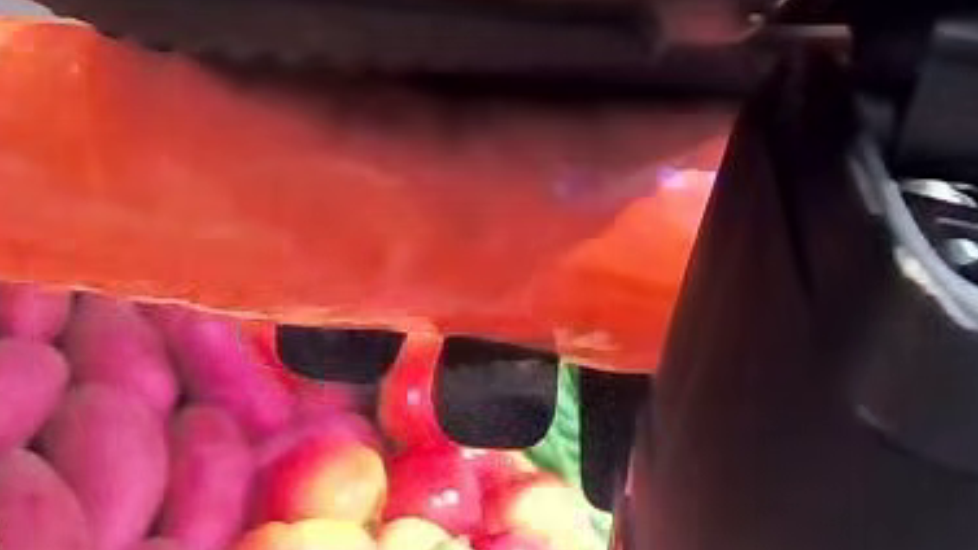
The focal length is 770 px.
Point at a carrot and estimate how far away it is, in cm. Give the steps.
Location: (27, 151)
Edges: (186, 299), (216, 75)
Apparent size = √((216 − 186)² + (299 − 75)²) = 226 px
True size ≈ 2.9 cm
Depth = focal length × true size ÷ apparent size = 770 × 2.9 ÷ 226 = 9.9 cm
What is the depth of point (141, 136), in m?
0.09
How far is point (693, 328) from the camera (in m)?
0.06
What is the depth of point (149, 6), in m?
0.06
